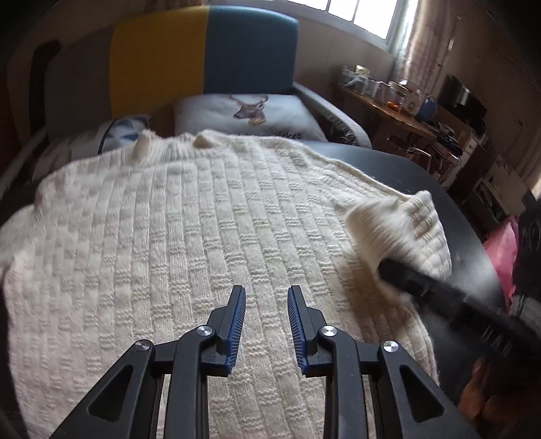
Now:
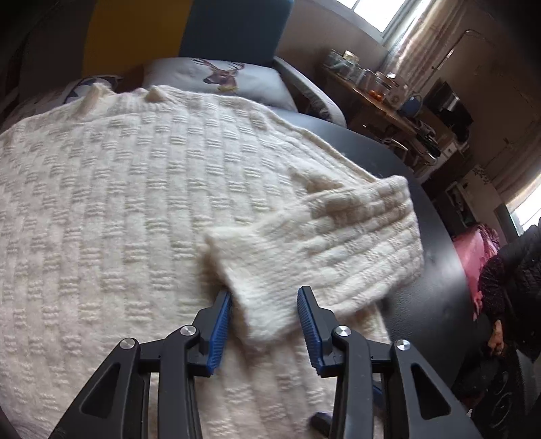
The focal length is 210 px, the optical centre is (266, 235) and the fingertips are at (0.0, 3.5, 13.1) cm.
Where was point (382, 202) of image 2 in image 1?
[410, 219]
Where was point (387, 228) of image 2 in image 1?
[418, 240]
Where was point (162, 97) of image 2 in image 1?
[210, 143]
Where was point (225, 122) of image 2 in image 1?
[271, 163]
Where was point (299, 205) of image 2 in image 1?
[343, 231]
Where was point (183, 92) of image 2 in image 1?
[226, 136]
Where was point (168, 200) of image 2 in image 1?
[240, 237]
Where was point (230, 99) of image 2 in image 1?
[269, 139]
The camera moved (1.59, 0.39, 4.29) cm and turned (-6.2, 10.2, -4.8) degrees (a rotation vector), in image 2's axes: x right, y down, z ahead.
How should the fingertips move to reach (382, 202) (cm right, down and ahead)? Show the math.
Match in image 1: (410, 219)
Lens distortion: too large to triangulate
Depth by eye ≈ 19.5 cm
Right of the camera ≈ 12.2 cm
Down from the camera ≈ -3.5 cm
From the fingertips = (right, down, depth) − fingertips = (12.2, -3.5, 19.5) − (0.0, 3.5, 13.1) = (12.2, -7.0, 6.4) cm
Would the fingertips close on that exact spot? no
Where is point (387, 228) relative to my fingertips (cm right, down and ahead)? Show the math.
Match in image 1: (418, 240)
Lens distortion: too large to triangulate
Depth by eye ≈ 19.2 cm
Right of the camera ≈ 12.6 cm
Down from the camera ≈ -0.8 cm
From the fingertips = (right, down, depth) − fingertips = (12.6, -0.8, 19.2) − (0.0, 3.5, 13.1) = (12.6, -4.3, 6.1) cm
Would the fingertips close on that exact spot? no
